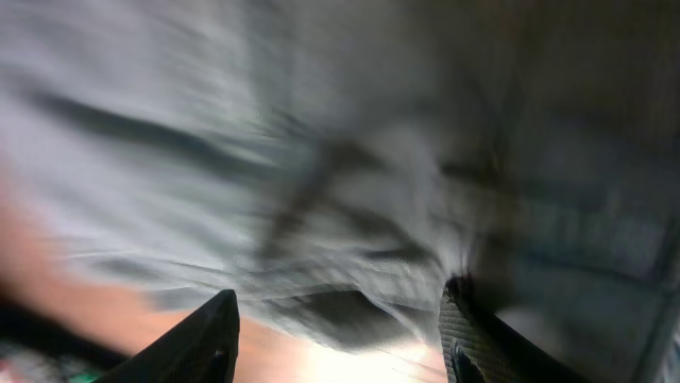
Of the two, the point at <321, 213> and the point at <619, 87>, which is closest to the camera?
the point at <619, 87>
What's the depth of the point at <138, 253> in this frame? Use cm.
17.2 cm
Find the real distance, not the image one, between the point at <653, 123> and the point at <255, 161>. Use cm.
10.7 cm
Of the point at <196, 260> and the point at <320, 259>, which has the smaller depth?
the point at <320, 259>
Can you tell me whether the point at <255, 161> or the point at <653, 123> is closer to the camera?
the point at <653, 123>
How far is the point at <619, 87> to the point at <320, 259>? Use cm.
9.8 cm
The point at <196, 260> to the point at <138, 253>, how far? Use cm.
3.7 cm
